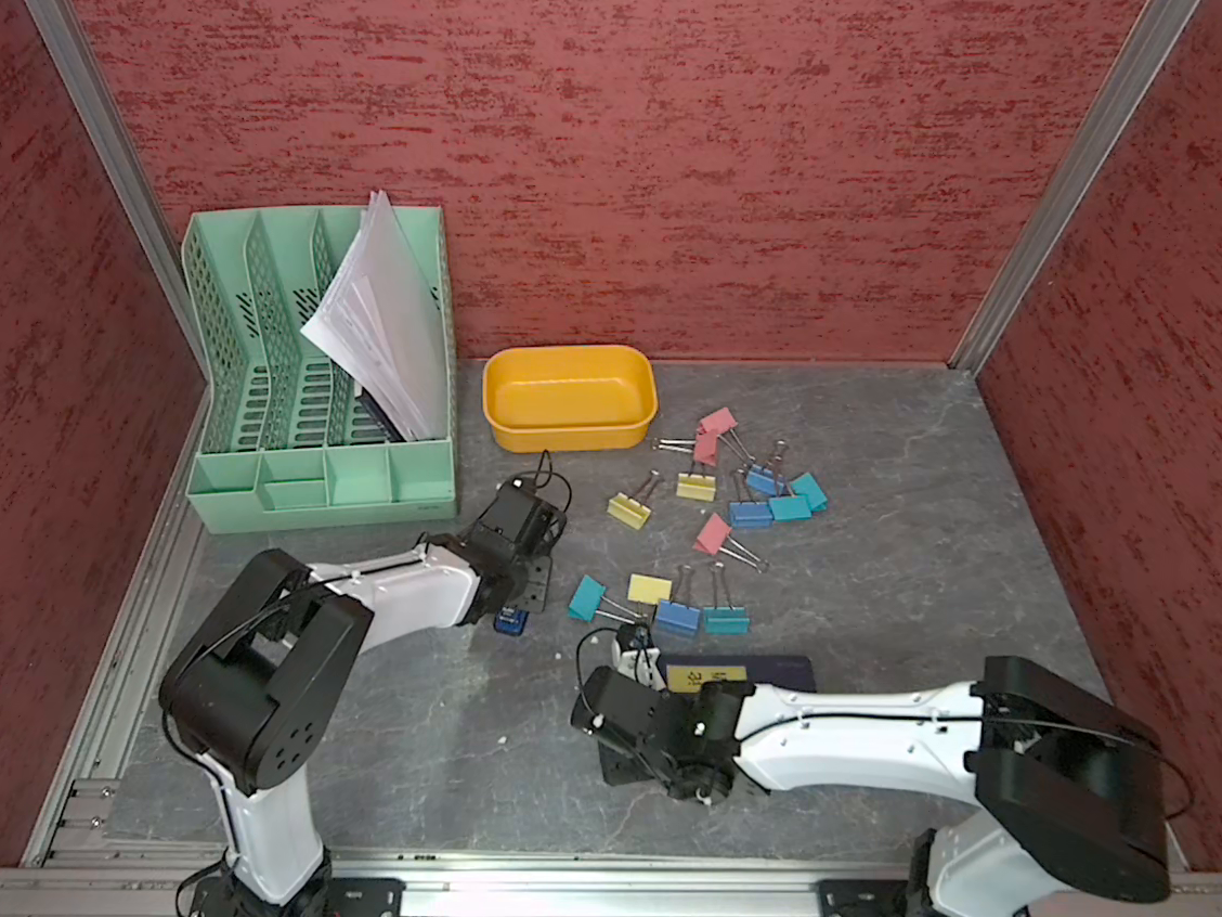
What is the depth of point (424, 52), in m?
0.889
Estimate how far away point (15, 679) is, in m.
0.822
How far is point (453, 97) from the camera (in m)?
0.932
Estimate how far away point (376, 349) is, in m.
0.955
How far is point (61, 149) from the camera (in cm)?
89.1
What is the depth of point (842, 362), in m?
1.268
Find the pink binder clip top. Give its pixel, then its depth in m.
(722, 421), 1.138 m
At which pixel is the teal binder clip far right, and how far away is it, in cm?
(809, 487), 105.9 cm
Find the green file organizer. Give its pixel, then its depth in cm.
(291, 437), 113.2 cm
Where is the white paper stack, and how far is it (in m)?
(379, 310), 0.952 m
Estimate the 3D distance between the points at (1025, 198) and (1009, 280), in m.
0.121
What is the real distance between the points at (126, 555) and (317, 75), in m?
0.658
